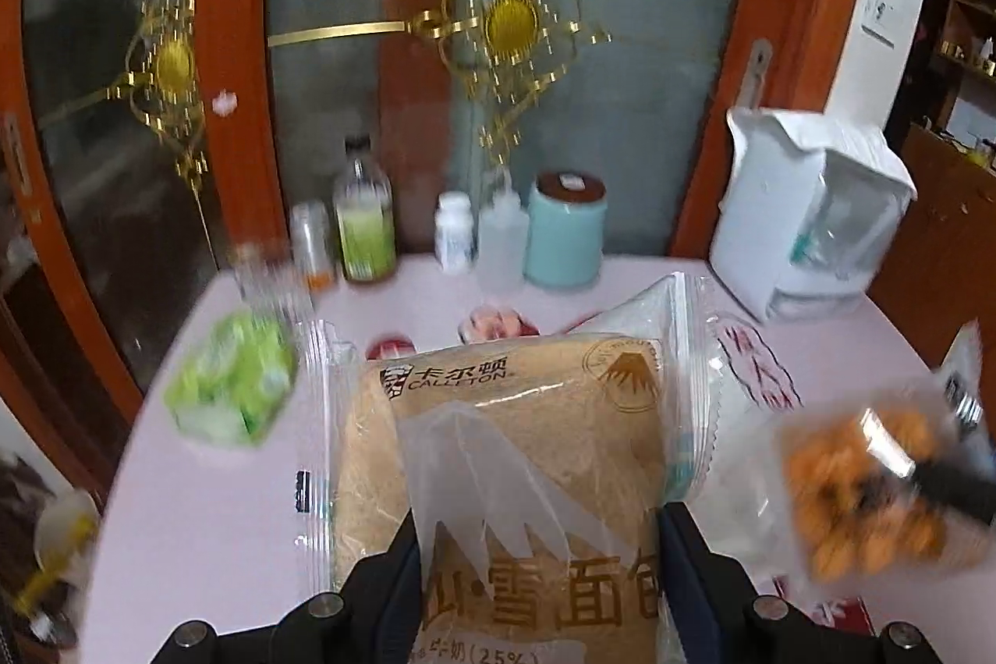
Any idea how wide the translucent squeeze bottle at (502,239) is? ~5.8 cm.
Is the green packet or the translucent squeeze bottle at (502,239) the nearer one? The green packet.
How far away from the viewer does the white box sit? ~48.6 cm.
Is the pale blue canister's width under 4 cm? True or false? False.
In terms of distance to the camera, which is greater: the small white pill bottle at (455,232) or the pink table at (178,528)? The small white pill bottle.
